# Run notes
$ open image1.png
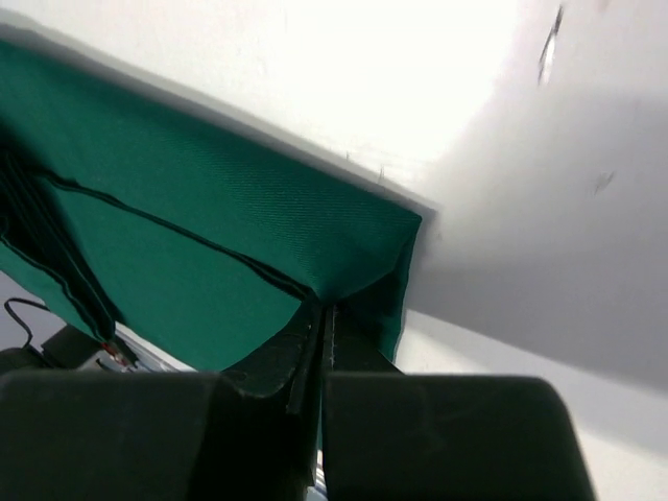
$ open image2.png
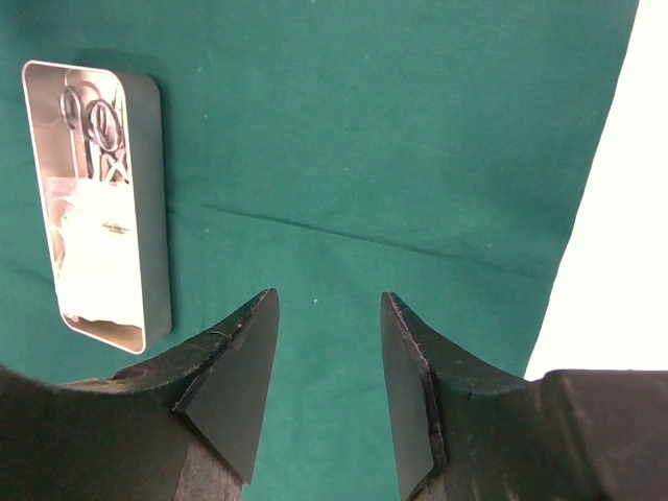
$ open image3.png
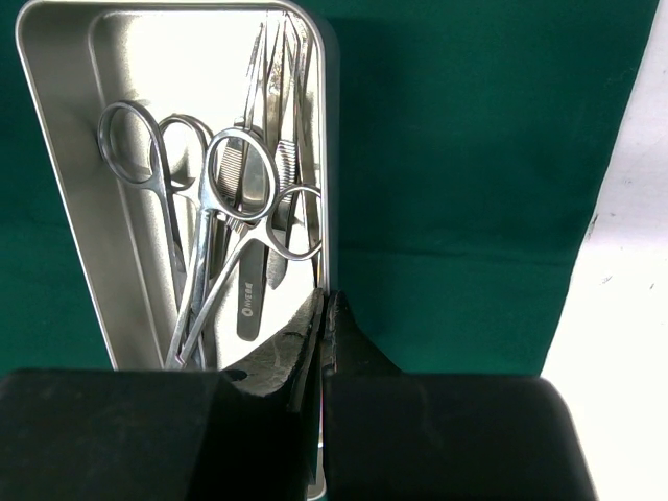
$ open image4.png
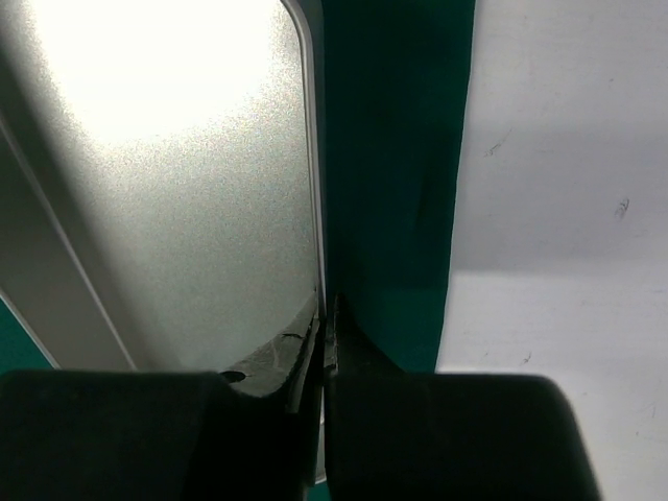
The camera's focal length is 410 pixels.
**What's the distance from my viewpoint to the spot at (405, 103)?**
Approx. 13.4 cm

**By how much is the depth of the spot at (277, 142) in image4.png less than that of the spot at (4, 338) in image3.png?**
12.5 cm

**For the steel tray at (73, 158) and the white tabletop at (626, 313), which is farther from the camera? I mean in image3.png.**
The white tabletop

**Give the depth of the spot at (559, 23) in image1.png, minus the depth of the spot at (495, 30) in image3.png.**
-7.9 cm

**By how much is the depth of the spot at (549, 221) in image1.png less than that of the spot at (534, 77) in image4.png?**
3.7 cm

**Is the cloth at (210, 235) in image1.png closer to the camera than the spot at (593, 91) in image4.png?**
Nope

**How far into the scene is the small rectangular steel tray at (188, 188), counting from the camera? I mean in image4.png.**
Approx. 15.0 cm

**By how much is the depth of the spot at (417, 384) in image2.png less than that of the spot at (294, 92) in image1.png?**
3.5 cm

